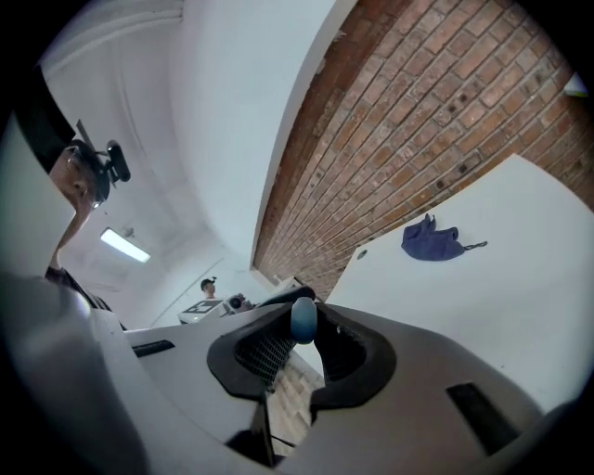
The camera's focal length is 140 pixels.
**What's the depth to pixel (x=321, y=277)?
a. 0.4 m b. 2.7 m c. 0.7 m d. 1.4 m**
d

**What's the depth to pixel (x=232, y=279)?
a. 8.2 m b. 2.9 m c. 4.9 m**
b

**What's the depth to pixel (x=191, y=270)?
a. 4.9 m b. 2.7 m**
b

